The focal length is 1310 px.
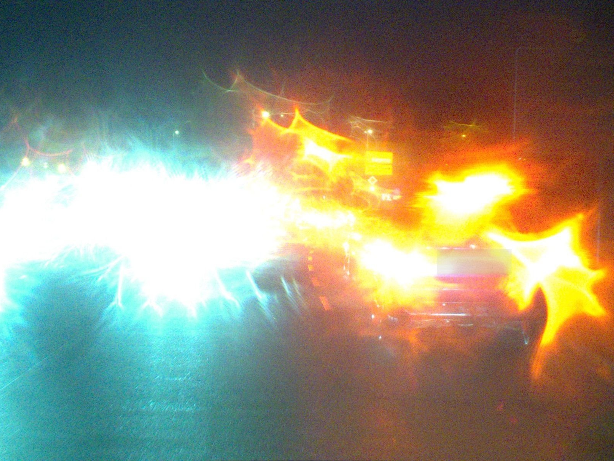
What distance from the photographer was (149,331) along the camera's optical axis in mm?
16156

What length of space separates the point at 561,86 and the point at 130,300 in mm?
14685

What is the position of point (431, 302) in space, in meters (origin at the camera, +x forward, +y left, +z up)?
(12.79, -1.21, -0.70)

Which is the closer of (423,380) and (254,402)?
(254,402)

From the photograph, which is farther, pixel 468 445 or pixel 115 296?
pixel 115 296

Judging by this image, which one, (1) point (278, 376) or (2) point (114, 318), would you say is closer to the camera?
(1) point (278, 376)

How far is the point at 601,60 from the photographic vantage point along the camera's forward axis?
3140 cm

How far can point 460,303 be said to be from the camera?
12800mm

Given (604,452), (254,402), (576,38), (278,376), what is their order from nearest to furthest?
(604,452)
(254,402)
(278,376)
(576,38)

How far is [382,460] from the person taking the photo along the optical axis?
26.7 ft

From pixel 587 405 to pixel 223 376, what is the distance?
11.0ft

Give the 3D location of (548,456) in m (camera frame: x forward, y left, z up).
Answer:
(8.23, -1.51, -1.40)

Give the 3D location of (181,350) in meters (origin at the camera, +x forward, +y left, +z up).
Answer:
(13.86, 1.32, -1.25)

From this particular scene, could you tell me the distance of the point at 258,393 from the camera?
10795 mm

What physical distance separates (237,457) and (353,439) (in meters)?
1.02

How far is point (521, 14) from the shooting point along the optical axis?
3136 cm

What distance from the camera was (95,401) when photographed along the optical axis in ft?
34.1

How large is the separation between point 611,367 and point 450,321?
5.75ft

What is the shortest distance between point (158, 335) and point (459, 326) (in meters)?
4.18

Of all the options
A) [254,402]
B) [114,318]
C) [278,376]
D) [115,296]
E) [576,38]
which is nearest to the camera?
[254,402]

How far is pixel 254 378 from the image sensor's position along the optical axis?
38.2ft

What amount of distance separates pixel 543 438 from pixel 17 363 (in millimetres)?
5480

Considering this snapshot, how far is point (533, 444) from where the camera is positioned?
28.7ft
